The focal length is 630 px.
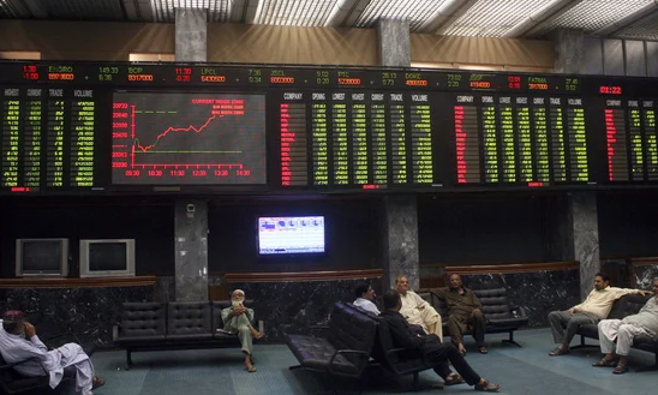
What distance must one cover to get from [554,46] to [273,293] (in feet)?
25.0

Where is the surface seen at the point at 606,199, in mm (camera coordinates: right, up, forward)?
(5827, -50, 13084)

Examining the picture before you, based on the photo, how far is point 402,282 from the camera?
8.56 m

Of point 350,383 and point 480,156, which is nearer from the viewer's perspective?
point 350,383

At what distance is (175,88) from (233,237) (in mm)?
3115

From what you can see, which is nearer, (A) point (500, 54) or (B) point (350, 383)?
(B) point (350, 383)

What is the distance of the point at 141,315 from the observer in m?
8.73

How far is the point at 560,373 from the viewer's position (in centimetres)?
737

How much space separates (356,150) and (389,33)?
2.67 m

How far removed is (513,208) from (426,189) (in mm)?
3149

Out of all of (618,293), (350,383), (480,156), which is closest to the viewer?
(350,383)

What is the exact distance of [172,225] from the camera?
37.7 feet

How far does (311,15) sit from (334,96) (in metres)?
1.92

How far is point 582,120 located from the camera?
10965 millimetres

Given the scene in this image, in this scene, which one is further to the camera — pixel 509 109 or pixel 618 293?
pixel 509 109

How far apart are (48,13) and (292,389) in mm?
7880

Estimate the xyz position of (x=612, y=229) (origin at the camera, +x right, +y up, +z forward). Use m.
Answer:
(5.95, -0.68, 13.07)

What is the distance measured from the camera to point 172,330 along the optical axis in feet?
28.4

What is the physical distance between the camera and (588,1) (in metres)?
11.0

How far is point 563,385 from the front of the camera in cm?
679

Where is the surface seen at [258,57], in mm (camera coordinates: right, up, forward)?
(-1278, 2559, 11469)

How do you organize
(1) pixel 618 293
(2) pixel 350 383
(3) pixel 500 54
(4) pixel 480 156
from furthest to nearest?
(3) pixel 500 54 → (4) pixel 480 156 → (1) pixel 618 293 → (2) pixel 350 383

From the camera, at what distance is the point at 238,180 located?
971cm
